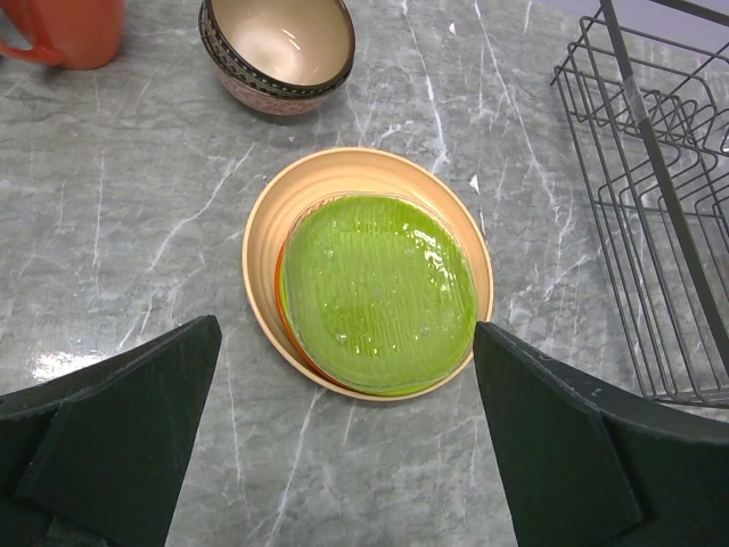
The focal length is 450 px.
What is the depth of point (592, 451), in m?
0.072
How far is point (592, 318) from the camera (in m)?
0.427
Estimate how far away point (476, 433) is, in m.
0.348
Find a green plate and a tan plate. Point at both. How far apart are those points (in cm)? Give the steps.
Green plate: at (381, 304), depth ≈ 32.1 cm
Tan plate: at (337, 170), depth ≈ 36.2 cm
Difference in the image plane ≈ 11.2 cm
Depth difference = 36.2 - 32.1 = 4.1 cm
Straight-line distance = sqrt(difference in the image plane^2 + depth difference^2) = sqrt(11.2^2 + 4.1^2) = 11.9 cm
